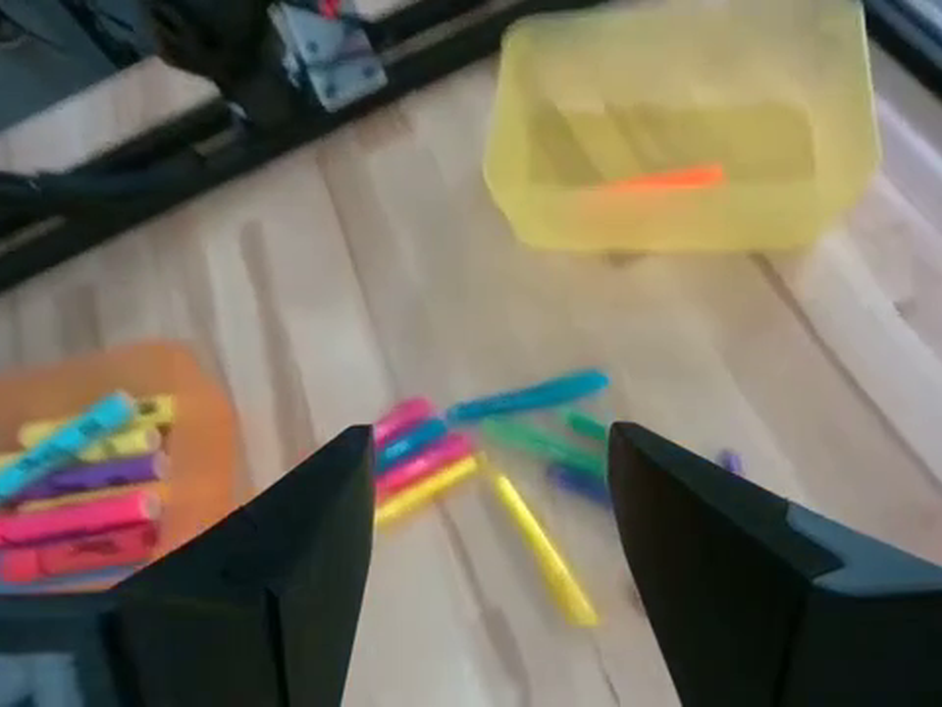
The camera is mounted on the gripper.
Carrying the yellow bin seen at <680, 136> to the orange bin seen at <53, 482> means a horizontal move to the left in the frame.
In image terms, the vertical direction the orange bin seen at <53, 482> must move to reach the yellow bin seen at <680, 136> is up.
